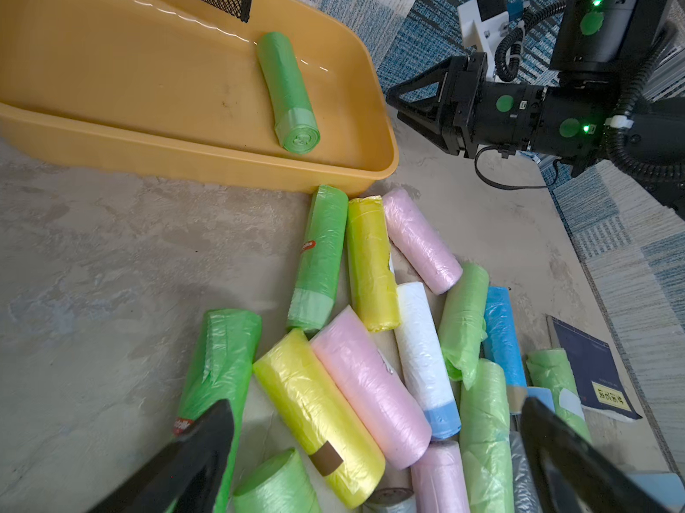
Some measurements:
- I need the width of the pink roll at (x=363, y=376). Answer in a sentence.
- The real-world width of the pink roll at (x=363, y=376) is close to 4.6cm.
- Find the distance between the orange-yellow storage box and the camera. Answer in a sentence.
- The orange-yellow storage box has a depth from the camera of 27.5cm.
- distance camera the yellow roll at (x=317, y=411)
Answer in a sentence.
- From the lens, the yellow roll at (x=317, y=411) is about 22.0cm away.
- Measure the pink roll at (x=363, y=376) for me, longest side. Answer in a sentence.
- The maximum extent of the pink roll at (x=363, y=376) is roughly 13.2cm.
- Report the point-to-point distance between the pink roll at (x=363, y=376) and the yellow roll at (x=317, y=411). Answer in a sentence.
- A string stretched from the pink roll at (x=363, y=376) to the yellow roll at (x=317, y=411) would measure 4.5cm.
